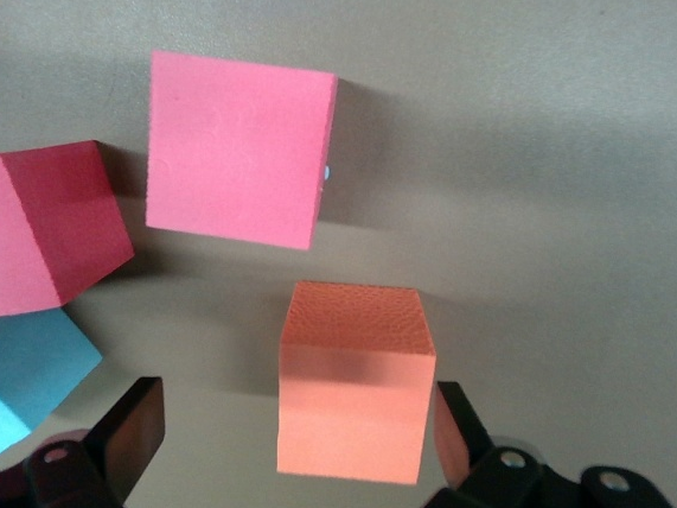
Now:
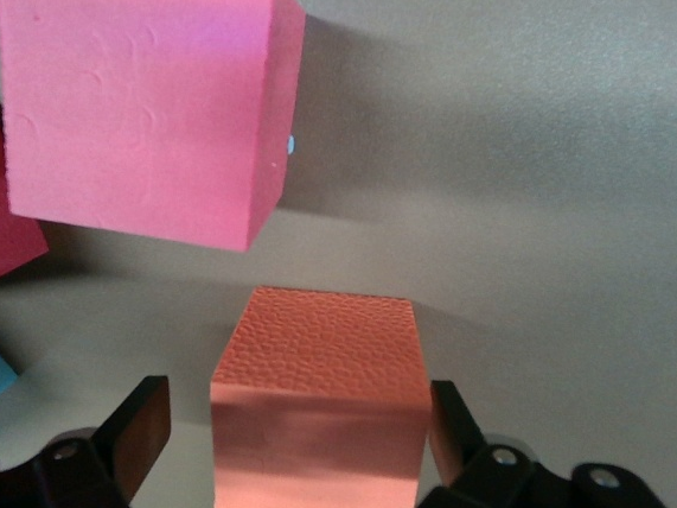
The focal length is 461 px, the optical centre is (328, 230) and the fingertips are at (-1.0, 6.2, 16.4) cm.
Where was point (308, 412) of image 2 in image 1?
[349, 364]
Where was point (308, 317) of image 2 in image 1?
[341, 302]
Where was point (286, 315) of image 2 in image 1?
[324, 300]
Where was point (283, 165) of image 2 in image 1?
[322, 188]
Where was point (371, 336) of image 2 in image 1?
[390, 314]
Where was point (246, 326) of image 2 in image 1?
[296, 308]
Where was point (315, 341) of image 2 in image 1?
[349, 317]
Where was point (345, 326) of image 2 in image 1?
[369, 308]
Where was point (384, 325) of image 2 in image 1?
[398, 307]
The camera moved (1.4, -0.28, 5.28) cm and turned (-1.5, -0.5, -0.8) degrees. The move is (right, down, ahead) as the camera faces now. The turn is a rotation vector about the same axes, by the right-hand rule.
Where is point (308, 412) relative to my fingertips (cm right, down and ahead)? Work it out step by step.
Same point in image 1: (349, 364)
Lens distortion: small
Corrected for the turn = (349, 364) rotated by (1.5, 0.5, 0.8) degrees = (351, 351)
Parallax in y = 351 − 412 = -61 px
Pixels from centre = 351 − 230 = 121 px
Depth = (focal length × move down − pixels from centre × move ahead) ÷ parallax = (461 × (-0.28) − 121 × 5.28) ÷ (-61) = (-129.08 − 638.88) ÷ (-61) = -767.96 ÷ (-61) = 12.6 cm
Right of the camera = (x − centre x) × depth ÷ focal length = (308 − 328) × 12.6 ÷ 461 = -0.5 cm
Down from the camera = (y − centre y) × depth ÷ focal length = (412 − 230) × 12.6 ÷ 461 = 5.0 cm
From the fingertips = (right, down, depth) − fingertips = (-0.5, 5.0, 12.6) − (-1.0, 6.2, 16.4) = (0.5, -1.2, -3.8) cm
Is that point where the fingertips would close? maybe
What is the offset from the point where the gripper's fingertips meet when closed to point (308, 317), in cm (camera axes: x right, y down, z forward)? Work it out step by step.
Same point in image 1: (341, 302)
Lens distortion: small
Corrected for the turn = (341, 302) rotated by (1.5, 0.5, 0.8) degrees = (344, 290)
Parallax in x = 344 − 308 = 36 px
Pixels from centre = 344 − 328 = 16 px
Depth = (focal length × move right − pixels from centre × move ahead) ÷ parallax = (461 × 1.4 − 16 × 5.28) ÷ 36 = (645.4 − 84.48) ÷ 36 = 560.92 ÷ 36 = 15.6 cm
Right of the camera = (x − centre x) × depth ÷ focal length = (308 − 328) × 15.6 ÷ 461 = -0.7 cm
Down from the camera = (y − centre y) × depth ÷ focal length = (317 − 230) × 15.6 ÷ 461 = 2.9 cm
From the fingertips = (right, down, depth) − fingertips = (-0.7, 2.9, 15.6) − (-1.0, 6.2, 16.4) = (0.3, -3.3, -0.8) cm
Is that point where the fingertips would close? no
